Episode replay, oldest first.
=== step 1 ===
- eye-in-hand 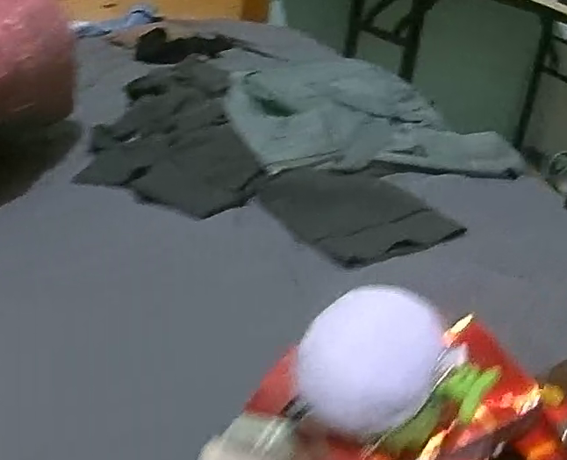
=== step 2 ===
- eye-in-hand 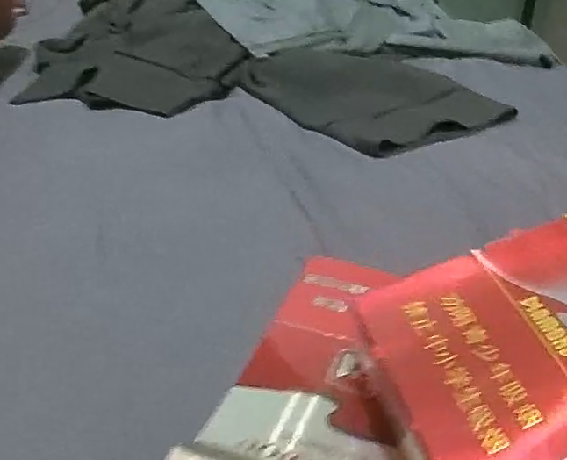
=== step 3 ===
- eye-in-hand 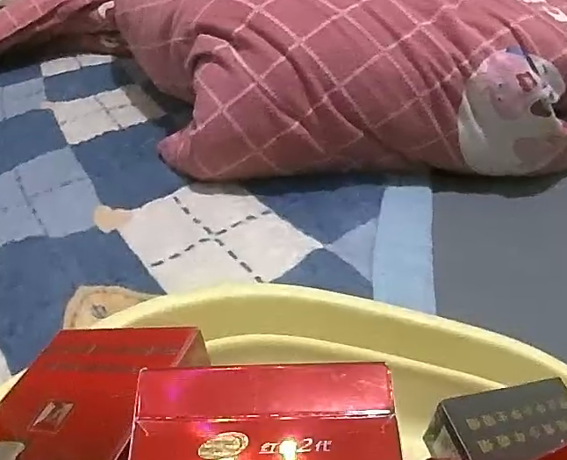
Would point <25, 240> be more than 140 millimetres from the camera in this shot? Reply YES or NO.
YES
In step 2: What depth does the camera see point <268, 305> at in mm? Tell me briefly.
The camera sees point <268, 305> at a depth of 202 millimetres.
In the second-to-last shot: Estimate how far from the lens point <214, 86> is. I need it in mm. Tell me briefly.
The picture puts point <214, 86> at a depth of 371 millimetres.
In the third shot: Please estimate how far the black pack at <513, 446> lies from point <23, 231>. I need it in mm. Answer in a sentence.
The distance separating the black pack at <513, 446> and point <23, 231> is roughly 307 millimetres.
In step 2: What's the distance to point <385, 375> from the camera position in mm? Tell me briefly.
Looking through the camera, point <385, 375> is about 118 millimetres away.
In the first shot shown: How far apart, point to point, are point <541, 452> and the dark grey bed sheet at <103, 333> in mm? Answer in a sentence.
The 3D distance between point <541, 452> and the dark grey bed sheet at <103, 333> comes to 274 millimetres.
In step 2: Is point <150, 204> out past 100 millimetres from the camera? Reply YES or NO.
YES
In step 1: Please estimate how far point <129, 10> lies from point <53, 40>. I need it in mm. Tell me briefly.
Going straight from point <129, 10> to point <53, 40> covers 1161 millimetres.
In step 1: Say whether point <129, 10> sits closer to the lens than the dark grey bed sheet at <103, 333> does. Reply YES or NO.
NO
